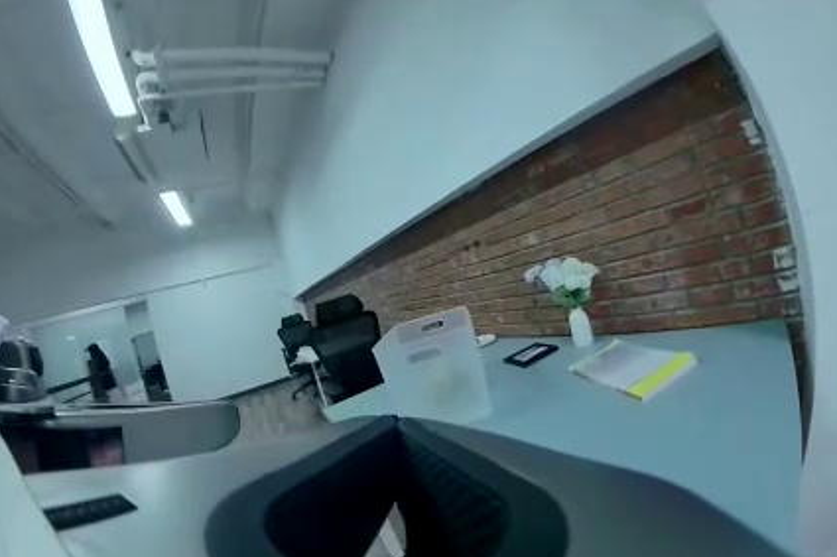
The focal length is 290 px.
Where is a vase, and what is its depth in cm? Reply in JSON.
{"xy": [579, 325], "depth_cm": 84.7}
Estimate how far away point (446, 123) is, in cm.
110.8
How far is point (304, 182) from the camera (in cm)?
292.4
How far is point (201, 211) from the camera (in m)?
4.372
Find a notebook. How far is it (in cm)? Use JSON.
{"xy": [635, 369], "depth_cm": 55.5}
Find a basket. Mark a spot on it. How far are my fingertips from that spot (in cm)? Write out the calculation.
Where the fingertips would meet: at (387, 403), depth ≈ 10.7 cm
Basket: at (434, 365), depth ≈ 64.8 cm
Ahead = object depth − fingertip depth = 64.8 − 10.7 = 54.1 cm
Right of the fingertips ≈ 7.1 cm
Down from the fingertips ≈ 17.6 cm
Total distance = √(ahead² + right² + down²) = √(54.1² + 7.1² + 17.6²) = 57.3 cm
